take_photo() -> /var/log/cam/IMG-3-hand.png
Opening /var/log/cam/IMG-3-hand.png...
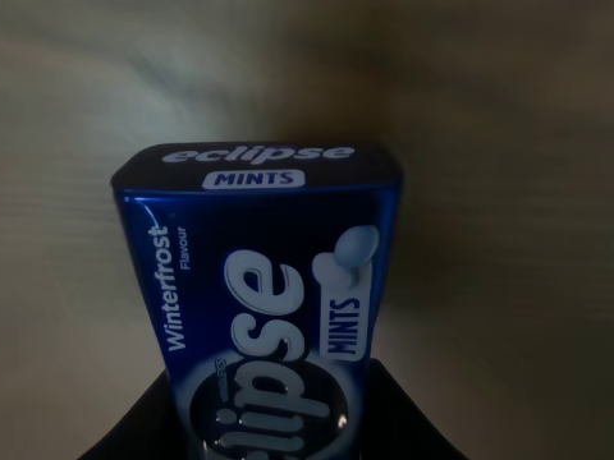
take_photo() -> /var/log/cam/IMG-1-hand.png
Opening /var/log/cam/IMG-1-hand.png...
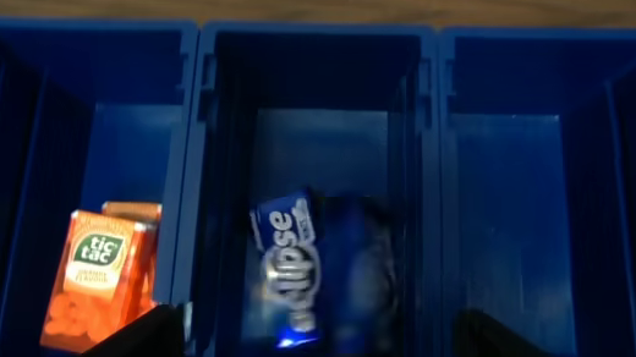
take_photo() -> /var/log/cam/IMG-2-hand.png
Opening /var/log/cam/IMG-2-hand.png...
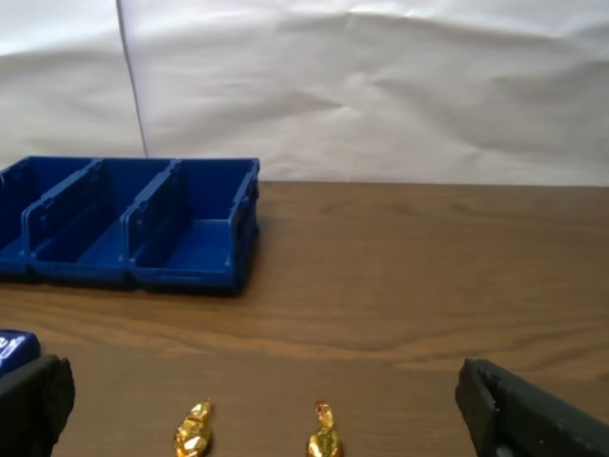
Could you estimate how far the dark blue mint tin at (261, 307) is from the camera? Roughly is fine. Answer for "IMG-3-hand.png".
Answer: 6cm
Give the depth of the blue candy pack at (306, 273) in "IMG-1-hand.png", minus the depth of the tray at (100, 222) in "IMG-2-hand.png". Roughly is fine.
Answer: -28cm
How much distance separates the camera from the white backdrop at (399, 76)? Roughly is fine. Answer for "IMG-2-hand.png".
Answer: 53cm
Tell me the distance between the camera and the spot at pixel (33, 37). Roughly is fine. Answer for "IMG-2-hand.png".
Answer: 52cm
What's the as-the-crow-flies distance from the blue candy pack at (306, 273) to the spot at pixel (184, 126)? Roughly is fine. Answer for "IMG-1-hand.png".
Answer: 9cm
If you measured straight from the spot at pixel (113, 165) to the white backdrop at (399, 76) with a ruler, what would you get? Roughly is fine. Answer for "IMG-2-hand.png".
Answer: 37cm
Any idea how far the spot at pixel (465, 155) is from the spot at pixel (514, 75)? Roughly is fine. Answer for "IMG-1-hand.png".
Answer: 6cm
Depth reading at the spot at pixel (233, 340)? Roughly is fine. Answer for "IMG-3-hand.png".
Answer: 6cm
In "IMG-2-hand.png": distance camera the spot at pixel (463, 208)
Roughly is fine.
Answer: 55cm
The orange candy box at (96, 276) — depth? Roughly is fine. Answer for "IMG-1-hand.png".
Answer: 18cm
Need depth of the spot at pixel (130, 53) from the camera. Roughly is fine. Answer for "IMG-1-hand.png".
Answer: 19cm
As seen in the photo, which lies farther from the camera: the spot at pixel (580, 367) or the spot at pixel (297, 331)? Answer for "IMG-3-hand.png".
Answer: the spot at pixel (580, 367)
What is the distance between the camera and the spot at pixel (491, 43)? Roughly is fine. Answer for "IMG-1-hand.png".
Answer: 17cm
